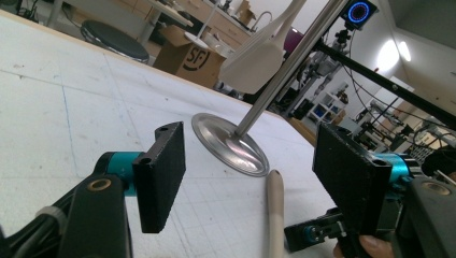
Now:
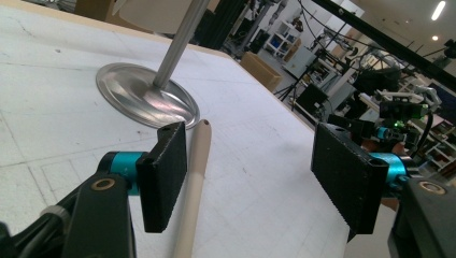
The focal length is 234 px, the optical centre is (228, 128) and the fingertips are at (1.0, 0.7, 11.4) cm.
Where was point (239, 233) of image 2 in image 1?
out of view
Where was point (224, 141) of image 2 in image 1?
[291, 193]
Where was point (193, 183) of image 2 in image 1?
[275, 222]
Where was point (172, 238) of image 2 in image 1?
out of view
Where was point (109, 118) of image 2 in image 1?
[203, 155]
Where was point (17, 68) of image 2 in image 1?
[145, 108]
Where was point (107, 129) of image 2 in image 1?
[203, 164]
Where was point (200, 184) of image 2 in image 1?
[281, 226]
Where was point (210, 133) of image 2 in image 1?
[282, 183]
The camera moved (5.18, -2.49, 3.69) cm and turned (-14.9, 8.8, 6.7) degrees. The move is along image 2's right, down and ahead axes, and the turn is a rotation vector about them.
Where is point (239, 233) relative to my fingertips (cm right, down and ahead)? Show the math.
In image 1: out of view, so can't triangulate
Depth ≈ 23.1 cm
Right of the camera = (x - centre x) * depth / focal length = (239 - 228) * 23.1 / 234 = 1.1 cm
Down from the camera = (y - centre y) * depth / focal length = (233 - 128) * 23.1 / 234 = 10.4 cm
Offset = (right, down, depth) - fingertips = (1.1, 10.4, 23.1) - (1.0, 0.7, 11.4) = (0.1, 9.7, 11.7) cm
If I closed now, would that point be between the fingertips? no
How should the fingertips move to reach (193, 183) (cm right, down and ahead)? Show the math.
In image 1: (275, 222)
Lens distortion: small
With the camera's turn undone = (275, 222) rotated by (14.9, -8.8, -6.7) degrees = (243, 152)
Parallax in x = 243 - 193 = 50 px
Pixels from centre = 243 - 228 = 15 px
Depth = (focal length * move right - pixels from centre * move ahead) / parallax = (234 * 5.18 - 15 * 3.69) / 50 = (1212.12 - 55.35) / 50 = 1156.77 / 50 = 23.1 cm
Right of the camera = (x - centre x) * depth / focal length = (193 - 228) * 23.1 / 234 = -3.5 cm
Down from the camera = (y - centre y) * depth / focal length = (183 - 128) * 23.1 / 234 = 5.4 cm
Offset = (right, down, depth) - fingertips = (-3.5, 5.4, 23.1) - (1.0, 0.7, 11.4) = (-4.5, 4.7, 11.7) cm
If I closed now, would that point be between the fingertips? no
